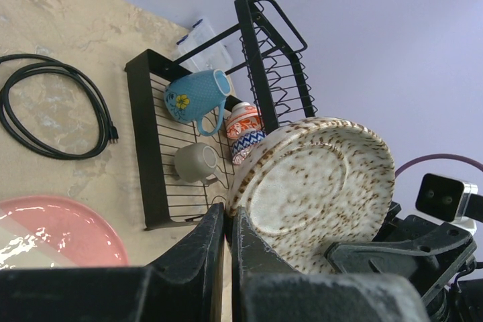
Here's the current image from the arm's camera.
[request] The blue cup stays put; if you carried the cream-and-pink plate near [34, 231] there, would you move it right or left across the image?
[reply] right
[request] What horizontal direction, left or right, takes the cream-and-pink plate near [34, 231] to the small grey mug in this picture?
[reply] right
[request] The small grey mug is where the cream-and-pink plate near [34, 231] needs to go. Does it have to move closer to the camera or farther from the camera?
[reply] farther
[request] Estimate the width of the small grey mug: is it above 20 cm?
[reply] no
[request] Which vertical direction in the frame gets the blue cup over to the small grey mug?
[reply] down
